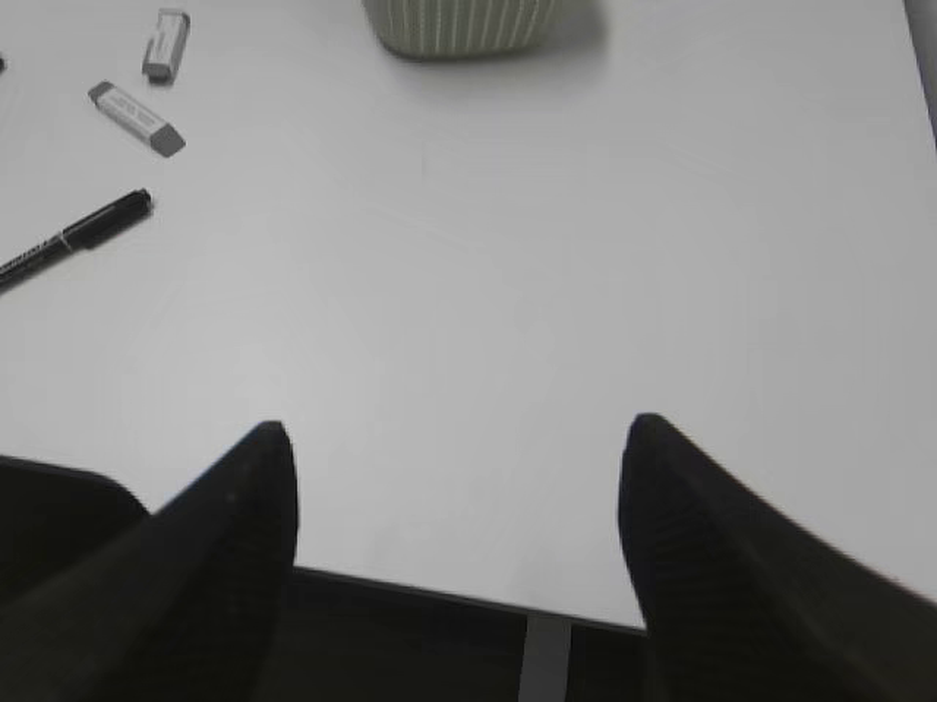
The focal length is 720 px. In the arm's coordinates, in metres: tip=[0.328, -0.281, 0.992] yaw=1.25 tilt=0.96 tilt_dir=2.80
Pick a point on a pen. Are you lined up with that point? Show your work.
Pen: pixel (92, 230)
Where the gripper would land, going straight down: (434, 654)
Gap right in the picture: about -0.183 m
Gap up in the picture: about 0.198 m
Picture right, in the arm's axes = (cos(yaw), sin(yaw)) = (cos(1.25), sin(1.25)) = (0.315, 0.949)
Picture up, in the arm's axes = (-sin(yaw), cos(yaw)) = (-0.949, 0.315)
Move = gap right * picture right + gap up * picture up = -0.183 * (0.315, 0.949) + 0.198 * (-0.949, 0.315) = (-0.246, -0.111) m
Goal = tip + move = (0.328, -0.281) + (-0.246, -0.111) = (0.082, -0.392) m
Distance to move = sqrt((-0.246)^2 + (-0.111)^2) = 0.270 m
Lined up (within 0.02 m)? 0.270 >= 0.02, so no
